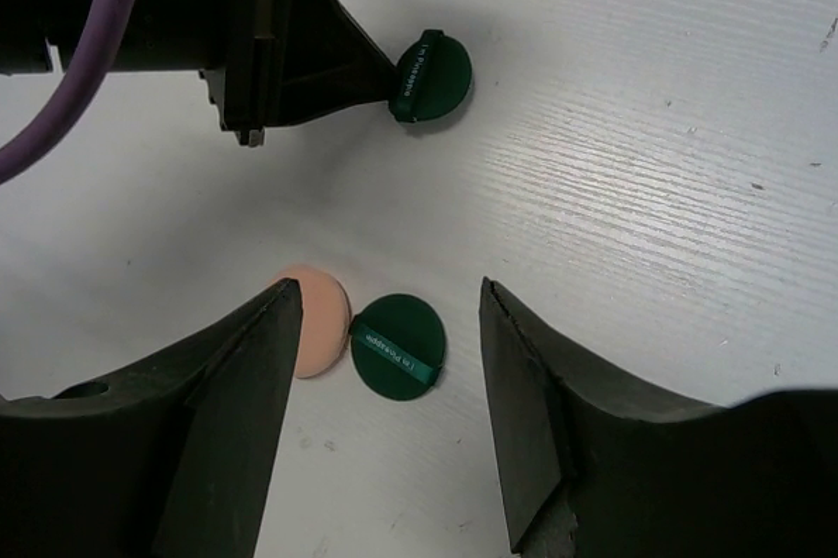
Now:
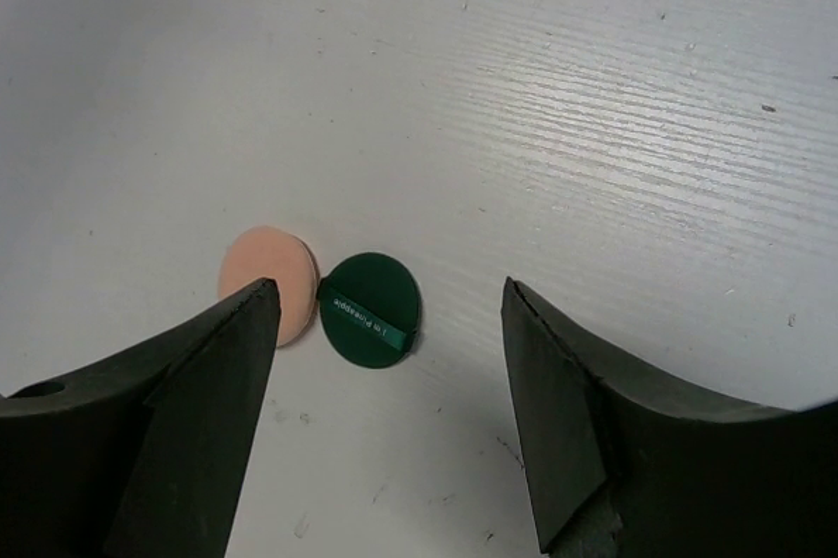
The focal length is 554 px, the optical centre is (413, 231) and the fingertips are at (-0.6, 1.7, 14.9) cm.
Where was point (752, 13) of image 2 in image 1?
[744, 106]
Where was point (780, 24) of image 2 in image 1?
[768, 117]
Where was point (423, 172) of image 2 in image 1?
[453, 224]
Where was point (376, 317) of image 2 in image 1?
[405, 352]
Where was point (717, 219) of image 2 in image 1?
[714, 278]
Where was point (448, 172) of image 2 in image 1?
[476, 225]
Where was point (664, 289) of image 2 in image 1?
[666, 338]
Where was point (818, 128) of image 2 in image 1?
[800, 206]
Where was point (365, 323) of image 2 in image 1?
[394, 357]
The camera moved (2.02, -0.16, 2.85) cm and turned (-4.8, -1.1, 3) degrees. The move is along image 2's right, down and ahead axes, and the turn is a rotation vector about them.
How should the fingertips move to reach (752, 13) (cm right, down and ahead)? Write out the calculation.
In image 1: (744, 106)
Lens distortion: small
With the camera's turn undone = (744, 106) rotated by (4.8, 1.1, -3) degrees = (758, 36)
Parallax in y = 36 - 13 = 23 px
Pixels from centre = 36 - 231 = -195 px
Depth = (focal length * move down - pixels from centre * move ahead) / parallax = (554 * (-0.16) - (-195) * 2.85) / 23 = (-88.64 - (-555.75)) / 23 = 467.11 / 23 = 20.3 cm
Right of the camera ~ 12.6 cm
Down from the camera ~ -8.1 cm
Offset = (right, down, depth) - fingertips = (12.6, -8.1, 20.3) - (-0.6, 1.7, 14.9) = (13.2, -9.8, 5.4) cm
Between the fingers? no
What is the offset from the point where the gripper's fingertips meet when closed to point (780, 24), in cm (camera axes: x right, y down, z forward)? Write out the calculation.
In image 1: (768, 117)
Lens distortion: small
With the camera's turn undone = (768, 117) rotated by (4.8, 1.1, -3) degrees = (784, 46)
Parallax in y = 46 - 24 = 22 px
Pixels from centre = 46 - 231 = -185 px
Depth = (focal length * move down - pixels from centre * move ahead) / parallax = (554 * (-0.16) - (-185) * 2.85) / 22 = (-88.64 - (-527.25)) / 22 = 438.61 / 22 = 19.9 cm
Right of the camera ~ 13.4 cm
Down from the camera ~ -7.5 cm
Offset = (right, down, depth) - fingertips = (13.4, -7.5, 19.9) - (-0.6, 1.7, 14.9) = (14.0, -9.2, 5.0) cm
Between the fingers? no
